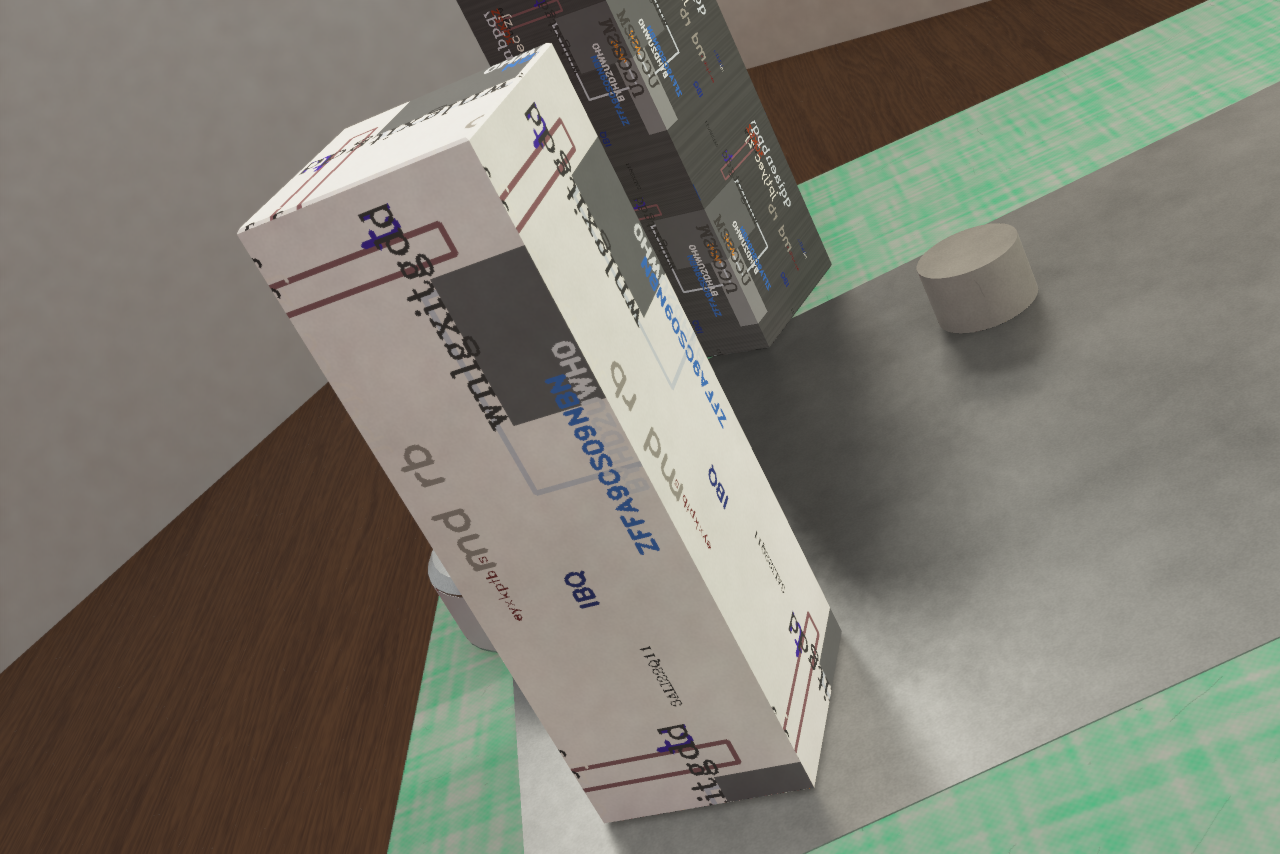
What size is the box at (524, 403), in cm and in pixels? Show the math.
Actual size ≈ 20.8 cm
Edge pixels: (381, 113), (721, 802)
Size in pixels = √((721 − 381)² + (802 − 113)²) = 768 px
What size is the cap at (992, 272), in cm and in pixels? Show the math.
Actual size ≈ 4.1 cm
Edge pixels: (928, 298), (1027, 259)
Size in pixels = √((1027 − 928)² + (298 − 259)²) = 106 px
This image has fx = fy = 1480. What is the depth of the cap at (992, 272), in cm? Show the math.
Depth = focal length × actual size ÷ size in pixels = 1480 × 4.1 ÷ 106 = 57.2 cm
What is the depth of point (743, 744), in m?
0.399
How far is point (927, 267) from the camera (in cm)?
59.0
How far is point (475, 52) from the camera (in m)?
3.907
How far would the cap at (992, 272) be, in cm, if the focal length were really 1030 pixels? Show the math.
Depth = focal length × actual size ÷ size in pixels = 1030 × 4.1 ÷ 106 = 39.8 cm
